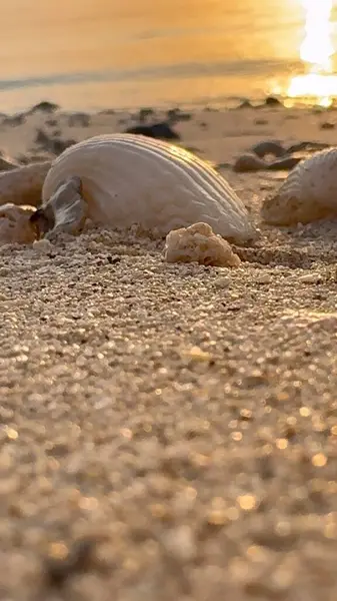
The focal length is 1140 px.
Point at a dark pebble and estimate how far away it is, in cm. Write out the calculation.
Location: (155, 131)
Endpoints: (127, 128), (179, 135)
Apparent size = √((179 - 127)² + (135 - 128)²) = 52 px
Real size ≈ 2.5 cm
Depth = focal length · real size / apparent size = 1140 · 2.5 / 52 = 54.8 cm
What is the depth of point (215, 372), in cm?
21.9
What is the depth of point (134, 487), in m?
0.198
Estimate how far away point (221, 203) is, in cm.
29.9
